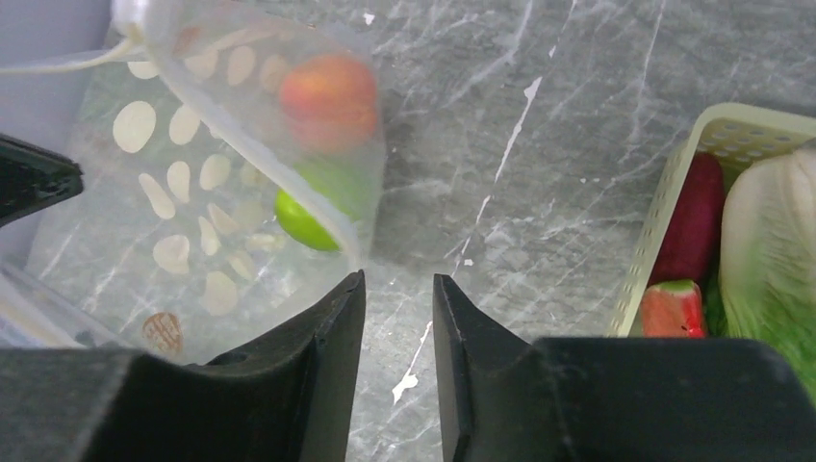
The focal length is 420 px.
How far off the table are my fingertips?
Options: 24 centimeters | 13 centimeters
24 centimeters
